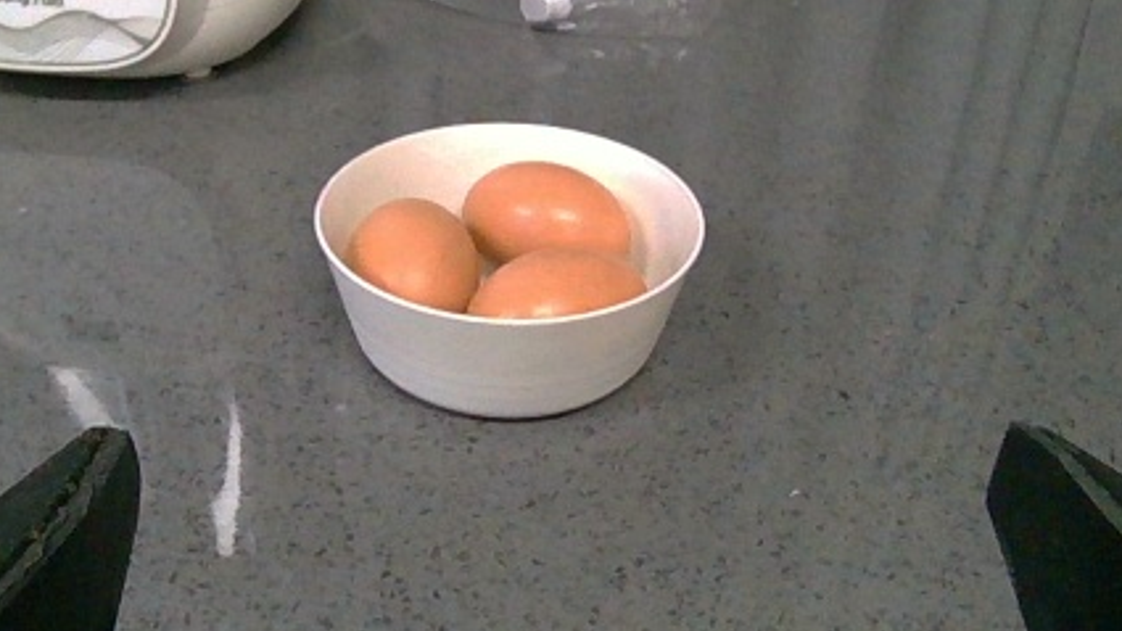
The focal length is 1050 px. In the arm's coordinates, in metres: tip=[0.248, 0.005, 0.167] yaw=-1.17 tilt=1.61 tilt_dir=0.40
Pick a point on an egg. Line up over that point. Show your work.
Egg: at (413, 249)
Where the gripper would land: below the image
Offset right in the image ≈ -0.024 m
Offset up in the image ≈ 0.198 m
Image right, in the arm's axes = (cos(yaw), sin(yaw)) = (cos(-1.17), sin(-1.17)) = (0.390, -0.921)
Image up, in the arm's axes = (-sin(yaw), cos(yaw)) = (0.921, 0.390)
Move = offset right × image right + offset up × image up = -0.024 × (0.390, -0.921) + 0.198 × (0.921, 0.390) = (0.173, 0.099) m
Target = tip + move = (0.248, 0.005) + (0.173, 0.099) = (0.421, 0.104) m
Length of the move = √(0.173² + 0.099²) = 0.199 m
Lined up before moving (within 0.02 m)? 0.199 ≥ 0.02, so no
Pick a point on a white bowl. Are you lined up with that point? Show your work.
White bowl: at (500, 368)
Where the gripper would land: below the image
Offset right in the image ≈ 0.001 m
Offset up in the image ≈ 0.159 m
Image right, in the arm's axes = (cos(yaw), sin(yaw)) = (cos(-1.17), sin(-1.17)) = (0.390, -0.921)
Image up, in the arm's axes = (-sin(yaw), cos(yaw)) = (0.921, 0.390)
Move = offset right × image right + offset up × image up = 0.001 × (0.390, -0.921) + 0.159 × (0.921, 0.390) = (0.147, 0.061) m
Target = tip + move = (0.248, 0.005) + (0.147, 0.061) = (0.395, 0.066) m
Length of the move = √(0.147² + 0.061²) = 0.159 m
Lined up (within 0.02 m)? 0.159 ≥ 0.02, so no
